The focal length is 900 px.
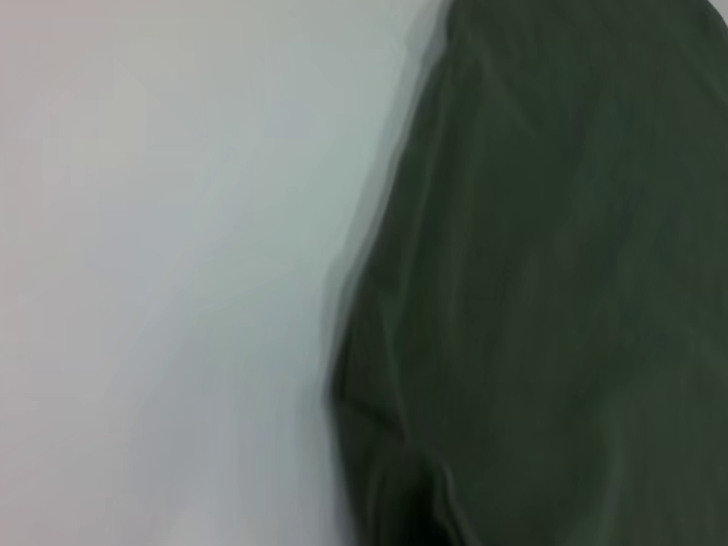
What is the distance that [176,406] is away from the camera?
0.645 feet

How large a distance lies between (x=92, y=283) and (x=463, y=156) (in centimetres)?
15.3

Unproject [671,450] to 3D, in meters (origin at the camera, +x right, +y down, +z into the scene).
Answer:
(0.113, 0.065, 0.329)

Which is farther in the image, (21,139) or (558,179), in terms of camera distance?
(558,179)

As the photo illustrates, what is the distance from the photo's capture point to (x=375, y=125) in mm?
284

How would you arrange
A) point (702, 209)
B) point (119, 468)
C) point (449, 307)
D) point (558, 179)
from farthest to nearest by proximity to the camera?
point (702, 209) → point (558, 179) → point (449, 307) → point (119, 468)

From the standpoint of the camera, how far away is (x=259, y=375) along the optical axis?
8.49 inches

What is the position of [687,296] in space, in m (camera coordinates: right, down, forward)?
(0.139, 0.010, 0.389)

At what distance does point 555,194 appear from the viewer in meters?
0.340

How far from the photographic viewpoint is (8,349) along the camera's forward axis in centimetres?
17.5

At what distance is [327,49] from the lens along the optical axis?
28.2 cm

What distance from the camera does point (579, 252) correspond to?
336 mm

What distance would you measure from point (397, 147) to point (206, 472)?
0.436 ft

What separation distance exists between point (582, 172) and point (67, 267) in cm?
23.0

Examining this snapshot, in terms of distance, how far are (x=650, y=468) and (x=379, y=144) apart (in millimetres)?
148

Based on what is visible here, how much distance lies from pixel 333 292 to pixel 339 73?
0.077m

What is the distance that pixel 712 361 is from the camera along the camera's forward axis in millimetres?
381

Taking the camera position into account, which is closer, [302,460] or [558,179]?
[302,460]

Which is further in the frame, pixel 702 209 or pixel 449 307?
pixel 702 209

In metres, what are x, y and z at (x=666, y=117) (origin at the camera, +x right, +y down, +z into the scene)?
(0.147, -0.075, 0.443)

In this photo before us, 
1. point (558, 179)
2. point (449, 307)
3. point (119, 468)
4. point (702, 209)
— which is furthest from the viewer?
point (702, 209)

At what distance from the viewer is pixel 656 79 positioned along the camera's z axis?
451 millimetres

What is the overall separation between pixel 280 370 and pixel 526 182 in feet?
0.479
